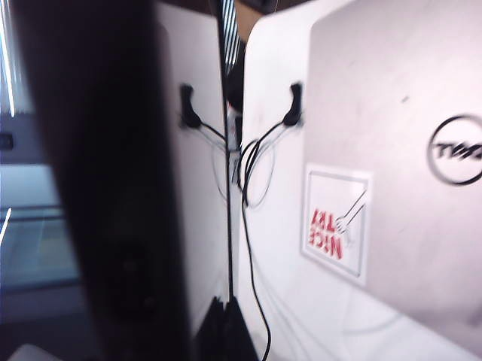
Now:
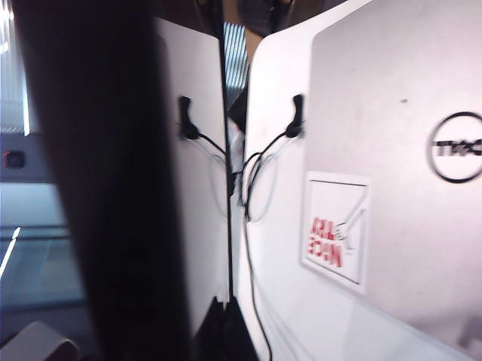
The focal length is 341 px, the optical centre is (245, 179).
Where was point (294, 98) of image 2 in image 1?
[292, 86]
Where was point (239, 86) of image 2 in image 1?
[230, 60]
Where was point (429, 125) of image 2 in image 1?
[430, 126]
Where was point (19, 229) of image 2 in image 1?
[11, 210]
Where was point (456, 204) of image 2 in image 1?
[455, 205]
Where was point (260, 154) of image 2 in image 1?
[257, 142]
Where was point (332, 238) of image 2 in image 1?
[332, 230]
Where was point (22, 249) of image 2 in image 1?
[17, 230]
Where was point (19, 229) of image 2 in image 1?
[10, 209]
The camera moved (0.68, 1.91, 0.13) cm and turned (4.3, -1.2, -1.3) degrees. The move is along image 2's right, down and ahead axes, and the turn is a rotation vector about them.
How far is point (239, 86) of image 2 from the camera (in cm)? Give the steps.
In image 1: (230, 60)
Lens distortion: small
Corrected for the turn = (230, 60) rotated by (-4.3, 1.2, 1.3) degrees = (240, 88)
Parallax in y = 88 - 86 = 2 px, too small to triangulate
Depth ≈ 215.5 cm
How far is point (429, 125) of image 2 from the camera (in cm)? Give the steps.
In image 1: (430, 126)
Lens distortion: small
Corrected for the turn = (430, 126) rotated by (-4.3, 1.2, 1.3) degrees = (439, 156)
Parallax in y = 156 - 125 = 31 px
Pixels from centre = 156 - 179 = -23 px
Depth = (focal length · move down - pixels from centre · move ahead) / parallax = (341 · 1.91 - (-23) · 0.13) / 31 = (651.31 - (-2.99)) / 31 = 654.3 / 31 = 21.1 cm
